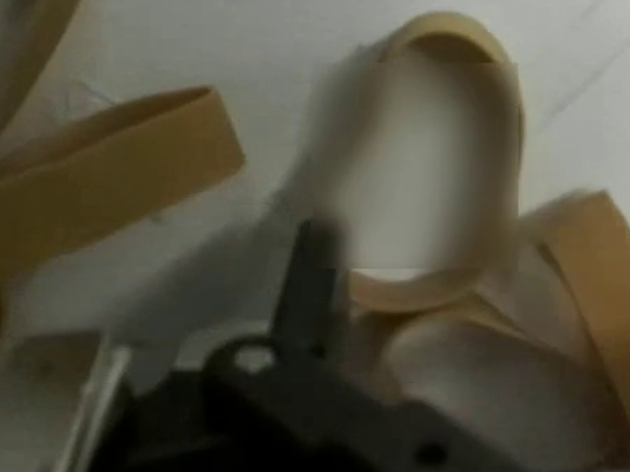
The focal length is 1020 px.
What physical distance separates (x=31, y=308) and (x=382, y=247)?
6.2 centimetres

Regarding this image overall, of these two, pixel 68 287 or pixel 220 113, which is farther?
pixel 68 287

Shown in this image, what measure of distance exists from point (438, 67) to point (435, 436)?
8.1 centimetres

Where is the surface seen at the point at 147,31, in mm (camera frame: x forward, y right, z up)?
(165, -26, 33)

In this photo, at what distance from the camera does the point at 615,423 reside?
0.593ft

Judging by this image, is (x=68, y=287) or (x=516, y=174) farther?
(x=68, y=287)

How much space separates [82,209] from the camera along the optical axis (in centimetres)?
16.5

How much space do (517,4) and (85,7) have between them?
6.8 cm

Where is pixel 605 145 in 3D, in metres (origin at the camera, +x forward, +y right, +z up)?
(0.163, 0.048, 0.015)

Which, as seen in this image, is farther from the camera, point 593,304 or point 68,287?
point 68,287

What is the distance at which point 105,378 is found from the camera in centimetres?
11.8

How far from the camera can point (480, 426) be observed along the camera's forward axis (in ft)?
0.61

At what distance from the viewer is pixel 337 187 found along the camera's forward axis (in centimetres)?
17.2

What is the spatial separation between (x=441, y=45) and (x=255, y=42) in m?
0.03

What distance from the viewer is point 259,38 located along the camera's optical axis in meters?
0.16

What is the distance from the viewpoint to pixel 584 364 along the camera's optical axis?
0.584 ft

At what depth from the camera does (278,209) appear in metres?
0.17

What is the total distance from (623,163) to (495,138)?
0.02m

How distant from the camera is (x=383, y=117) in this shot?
0.546 ft

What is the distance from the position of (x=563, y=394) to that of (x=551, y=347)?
0.01 m

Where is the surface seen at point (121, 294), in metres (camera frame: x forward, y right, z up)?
(0.184, -0.033, -0.010)
